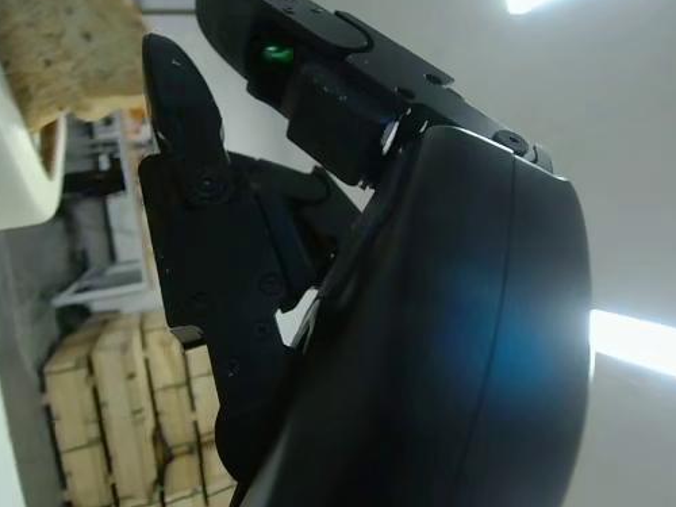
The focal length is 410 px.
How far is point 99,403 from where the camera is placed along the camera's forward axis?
2.58 metres

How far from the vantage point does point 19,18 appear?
0.509 ft

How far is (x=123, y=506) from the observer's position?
2.67 m

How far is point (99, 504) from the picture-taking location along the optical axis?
2.60 m

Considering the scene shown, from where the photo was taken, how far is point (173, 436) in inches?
111.34

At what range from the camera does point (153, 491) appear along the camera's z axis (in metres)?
2.74

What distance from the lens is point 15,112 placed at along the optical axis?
0.548ft

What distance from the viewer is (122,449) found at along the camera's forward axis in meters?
2.66

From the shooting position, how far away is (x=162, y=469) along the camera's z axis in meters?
2.82

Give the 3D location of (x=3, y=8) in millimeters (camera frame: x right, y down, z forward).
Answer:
(-139, -102, 150)
